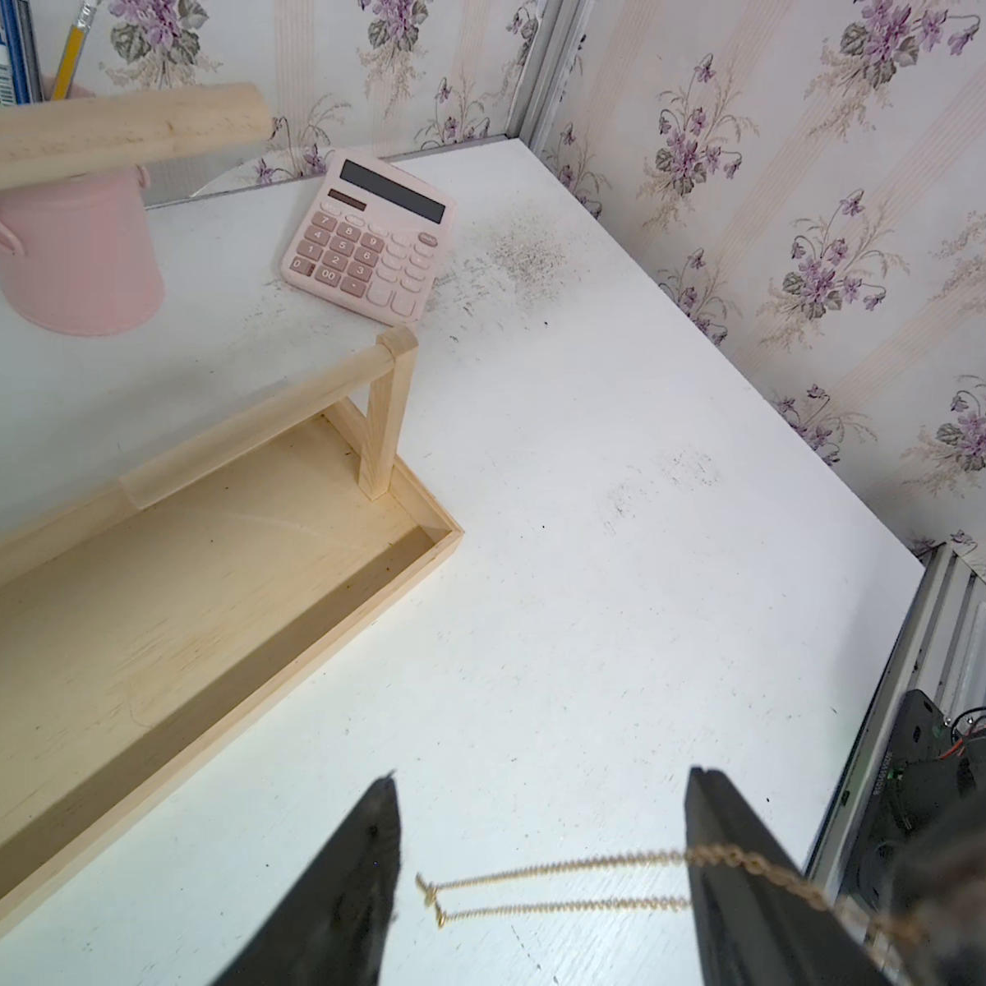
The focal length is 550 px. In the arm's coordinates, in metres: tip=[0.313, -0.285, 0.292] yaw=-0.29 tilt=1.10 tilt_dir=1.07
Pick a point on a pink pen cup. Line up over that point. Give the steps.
Pink pen cup: pixel (62, 234)
Going straight down, the gripper lands at: (362, 854)
Gap right in the image ~ -0.233 m
Gap up in the image ~ 0.285 m
Image right, in the arm's axes = (cos(yaw), sin(yaw)) = (cos(-0.29), sin(-0.29)) = (0.958, -0.286)
Image up, in the arm's axes = (-sin(yaw), cos(yaw)) = (0.286, 0.958)
Move = gap right * image right + gap up * image up = -0.233 * (0.958, -0.286) + 0.285 * (0.286, 0.958) = (-0.142, 0.340) m
Target = tip + move = (0.313, -0.285) + (-0.142, 0.340) = (0.171, 0.055) m
Distance to move = sqrt((-0.142)**2 + 0.340**2) = 0.368 m
Lined up to begin with (within 0.02 m)? 0.368 >= 0.02, so no
